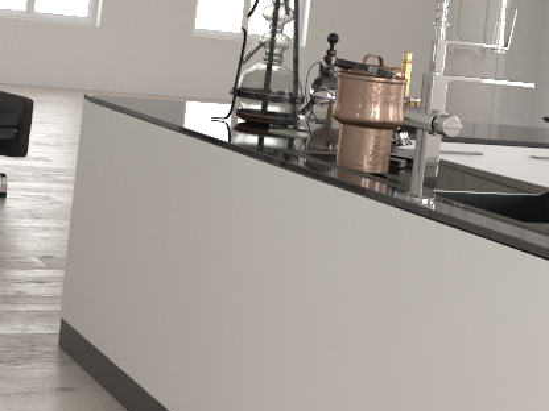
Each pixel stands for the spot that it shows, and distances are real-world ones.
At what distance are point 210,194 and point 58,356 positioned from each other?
3.76ft

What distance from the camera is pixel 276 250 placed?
2.92m

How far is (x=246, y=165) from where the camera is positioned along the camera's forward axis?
3050 millimetres

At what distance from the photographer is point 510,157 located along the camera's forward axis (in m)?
4.28

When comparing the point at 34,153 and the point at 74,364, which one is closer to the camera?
the point at 74,364

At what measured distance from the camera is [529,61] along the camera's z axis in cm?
1650

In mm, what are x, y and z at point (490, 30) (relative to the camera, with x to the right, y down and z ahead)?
(2988, -2430, 16510)

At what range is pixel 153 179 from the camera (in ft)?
11.6

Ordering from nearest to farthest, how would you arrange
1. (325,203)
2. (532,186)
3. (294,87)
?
(325,203)
(532,186)
(294,87)

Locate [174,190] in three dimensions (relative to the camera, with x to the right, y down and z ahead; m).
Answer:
(-0.29, -0.04, 3.40)

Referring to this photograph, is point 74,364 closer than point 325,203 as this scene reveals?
No

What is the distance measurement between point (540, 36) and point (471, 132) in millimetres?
12610

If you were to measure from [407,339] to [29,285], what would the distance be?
2.74m

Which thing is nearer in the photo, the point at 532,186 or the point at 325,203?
the point at 325,203

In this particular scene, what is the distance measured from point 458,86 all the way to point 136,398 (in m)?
14.0

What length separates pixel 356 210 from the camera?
8.63 feet

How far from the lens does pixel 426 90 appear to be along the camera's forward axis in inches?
98.2

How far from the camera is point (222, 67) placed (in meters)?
15.8

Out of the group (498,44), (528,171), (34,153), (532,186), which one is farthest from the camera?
(34,153)

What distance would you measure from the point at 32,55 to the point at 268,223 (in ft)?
39.3

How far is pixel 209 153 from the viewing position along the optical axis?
10.6ft

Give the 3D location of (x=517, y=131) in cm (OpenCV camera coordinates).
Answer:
(95, -30, 475)

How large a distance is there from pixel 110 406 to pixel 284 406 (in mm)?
949
